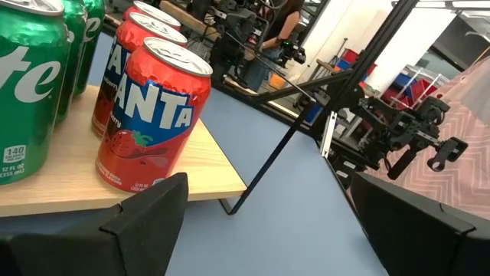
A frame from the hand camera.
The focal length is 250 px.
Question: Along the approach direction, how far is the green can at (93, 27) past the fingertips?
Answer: 0.174 m

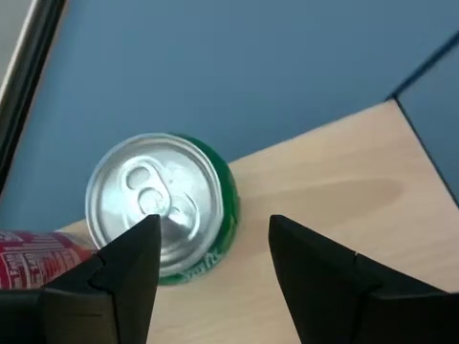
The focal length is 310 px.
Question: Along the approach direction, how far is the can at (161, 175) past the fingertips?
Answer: 0.025 m

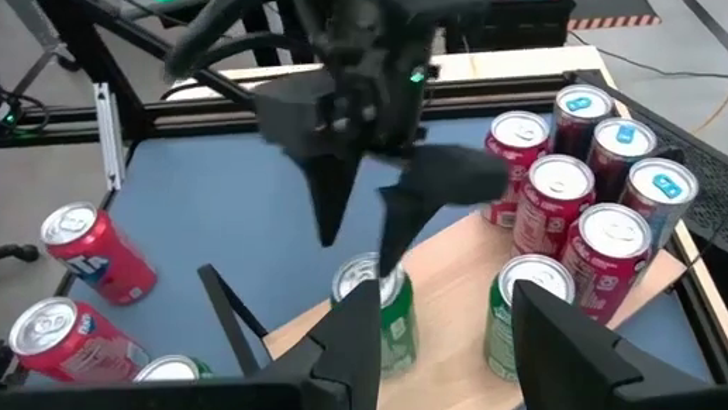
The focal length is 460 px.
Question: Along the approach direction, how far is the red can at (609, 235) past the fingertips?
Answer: 0.238 m

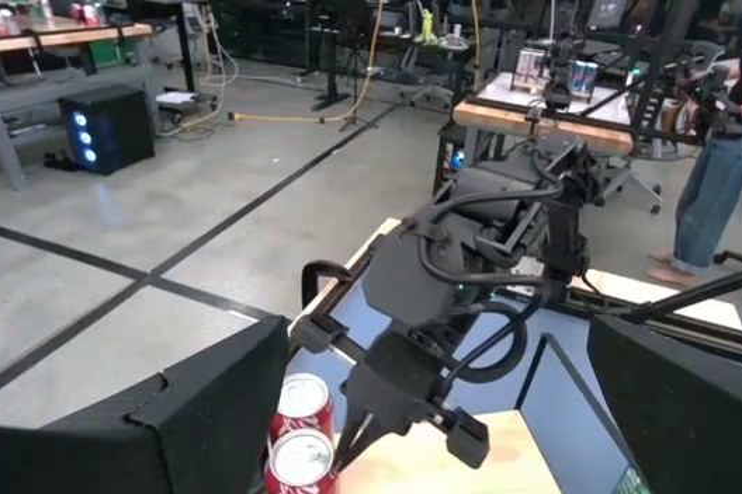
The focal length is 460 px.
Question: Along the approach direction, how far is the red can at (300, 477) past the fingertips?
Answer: 0.194 m

